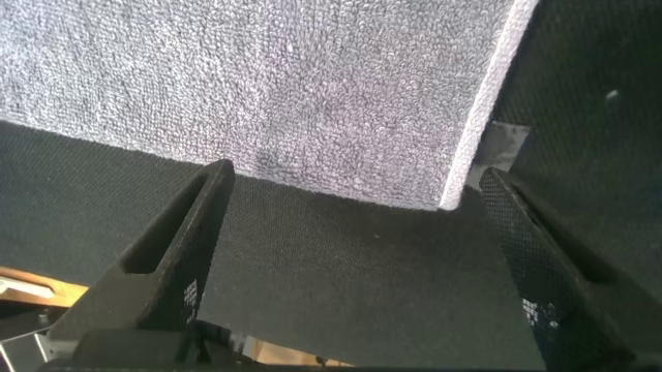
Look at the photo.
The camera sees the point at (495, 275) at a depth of 6.3 in.
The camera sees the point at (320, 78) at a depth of 4.6 in.
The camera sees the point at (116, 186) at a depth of 7.0 in.
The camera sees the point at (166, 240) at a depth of 3.6 in.
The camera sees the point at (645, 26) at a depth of 3.8 in.
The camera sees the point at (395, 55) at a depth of 4.3 in.
